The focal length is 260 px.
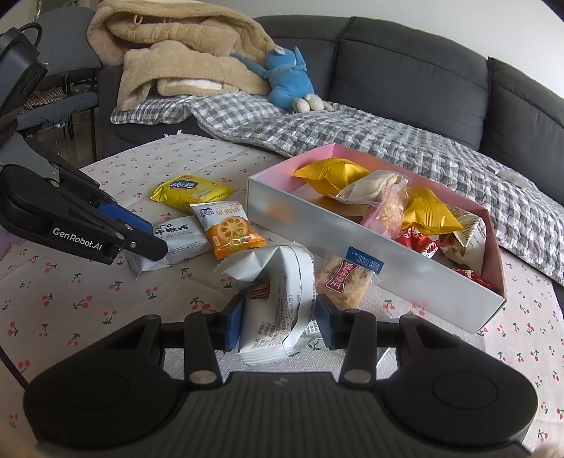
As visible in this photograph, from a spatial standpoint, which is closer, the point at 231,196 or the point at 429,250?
the point at 429,250

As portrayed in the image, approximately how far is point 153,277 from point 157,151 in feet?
1.06

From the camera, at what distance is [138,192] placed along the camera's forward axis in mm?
300

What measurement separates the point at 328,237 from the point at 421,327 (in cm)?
14.4

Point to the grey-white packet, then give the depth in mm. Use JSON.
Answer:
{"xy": [176, 236], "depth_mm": 218}

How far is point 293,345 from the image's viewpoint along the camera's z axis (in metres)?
0.12

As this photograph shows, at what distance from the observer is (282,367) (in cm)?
14.0

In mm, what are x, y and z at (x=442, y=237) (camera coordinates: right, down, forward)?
(171, -2, 237)

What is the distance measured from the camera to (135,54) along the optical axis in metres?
0.60

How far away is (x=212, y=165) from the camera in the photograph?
390 mm

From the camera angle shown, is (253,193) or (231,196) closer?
(253,193)

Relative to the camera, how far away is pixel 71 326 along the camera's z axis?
0.14 metres

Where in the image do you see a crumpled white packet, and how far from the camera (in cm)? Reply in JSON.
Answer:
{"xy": [279, 282], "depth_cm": 12.4}

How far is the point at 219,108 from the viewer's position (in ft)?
1.73

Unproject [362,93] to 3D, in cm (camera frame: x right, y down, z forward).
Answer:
(27.6, -48.8, 74.9)

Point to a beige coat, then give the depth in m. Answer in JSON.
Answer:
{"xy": [176, 53], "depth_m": 0.601}

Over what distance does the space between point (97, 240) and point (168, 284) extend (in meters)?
0.09

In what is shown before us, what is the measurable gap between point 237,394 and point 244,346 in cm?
6.8

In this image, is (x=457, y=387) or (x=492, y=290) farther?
(x=492, y=290)

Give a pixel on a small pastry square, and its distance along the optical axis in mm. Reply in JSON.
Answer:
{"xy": [345, 278], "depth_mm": 182}

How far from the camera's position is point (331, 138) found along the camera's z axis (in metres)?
0.42
